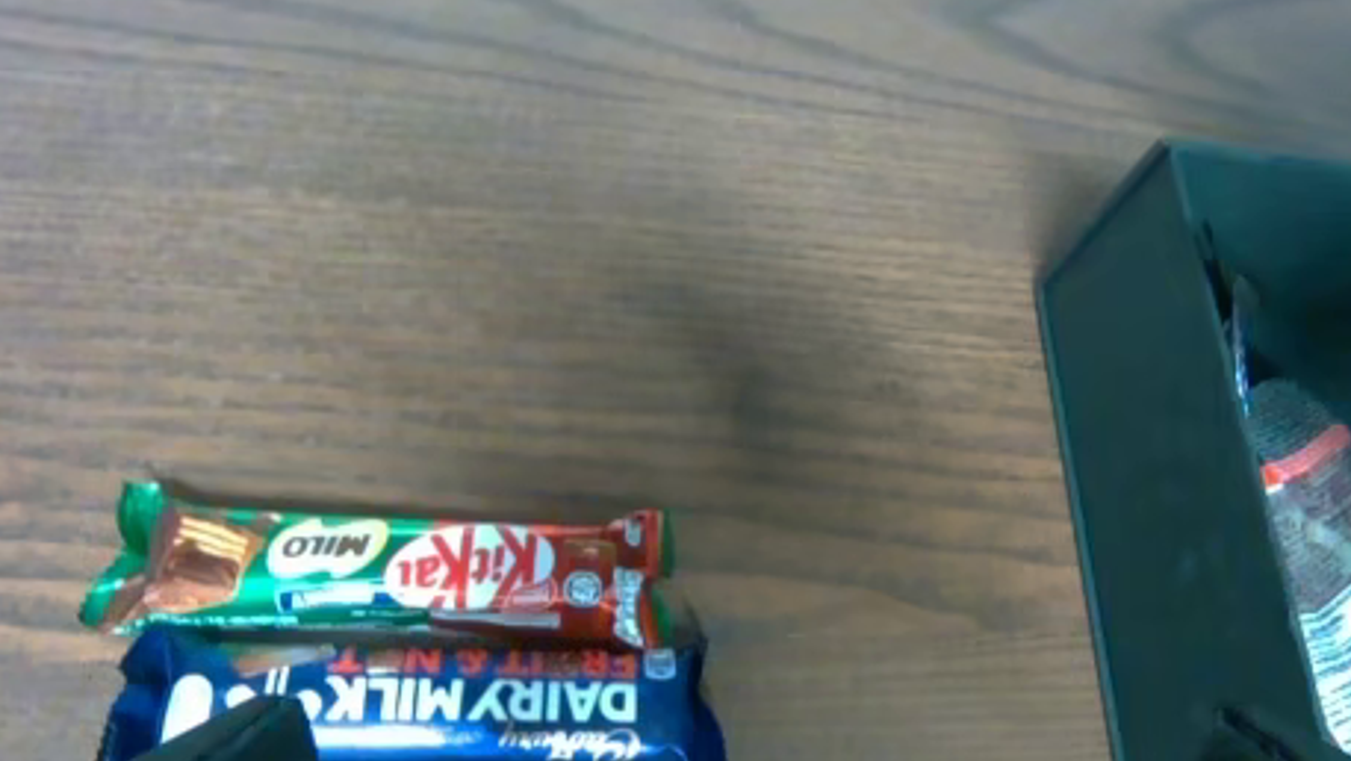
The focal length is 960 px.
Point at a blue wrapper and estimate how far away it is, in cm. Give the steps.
Position in the image: (467, 709)
Edges: (117, 699), (713, 715)
Span in the image = √((713 - 117)² + (715 - 699)²) = 596 px
Real span ≈ 13.8 cm
Distance from the camera = focal length · real span / span in the image = 960 · 13.8 / 596 = 22.2 cm
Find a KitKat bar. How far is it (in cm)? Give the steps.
Position in the image: (225, 564)
Edges: (118, 556), (666, 572)
Span in the image = √((666 - 118)² + (572 - 556)²) = 548 px
Real span ≈ 13.4 cm
Distance from the camera = focal length · real span / span in the image = 960 · 13.4 / 548 = 23.5 cm
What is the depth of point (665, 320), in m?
0.30
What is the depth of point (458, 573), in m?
0.24
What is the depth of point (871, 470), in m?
0.29
